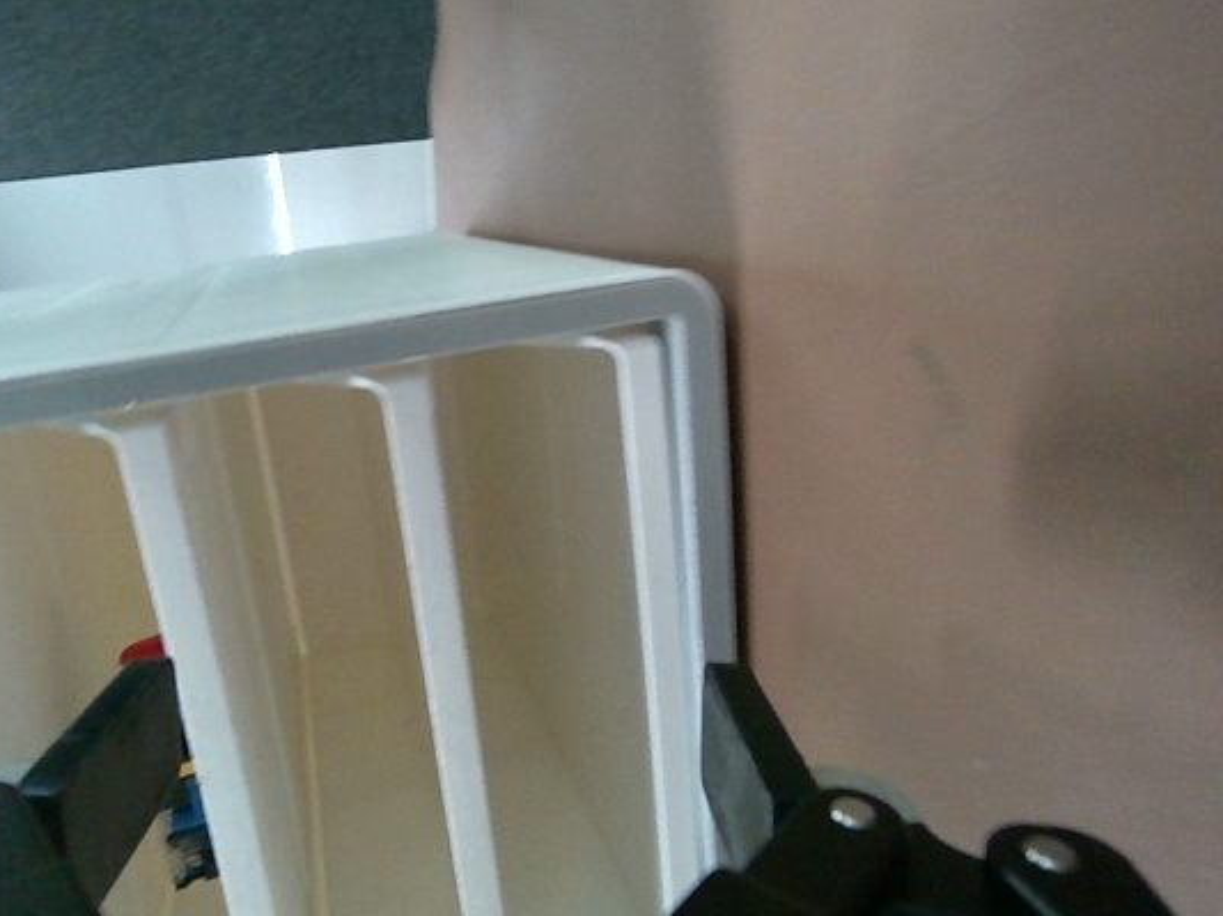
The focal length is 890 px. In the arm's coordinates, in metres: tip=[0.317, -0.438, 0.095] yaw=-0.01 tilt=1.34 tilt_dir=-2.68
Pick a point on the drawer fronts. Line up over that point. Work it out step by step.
Drawer fronts: at (423, 575)
Where the gripper would land: (921, 597)
Offset right in the image ~ -0.070 m
Offset up in the image ~ -0.033 m (as if seen from straight overhead; perspective puts the point's pixel above the landing spot)
Image right, in the arm's axes = (cos(yaw), sin(yaw)) = (cos(-0.01), sin(-0.01)) = (1.000, -0.010)
Image up, in the arm's axes = (-sin(yaw), cos(yaw)) = (0.010, 1.000)
Move = offset right * image right + offset up * image up = -0.070 * (1.000, -0.010) + (-0.033) * (0.010, 1.000) = (-0.070, -0.032) m
New position = tip + move = (0.317, -0.438) + (-0.070, -0.032) = (0.247, -0.470) m
Distance to move = sqrt((-0.070)**2 + (-0.032)**2) = 0.077 m
Lined up already (within 0.02 m)? 0.077 >= 0.02, so no
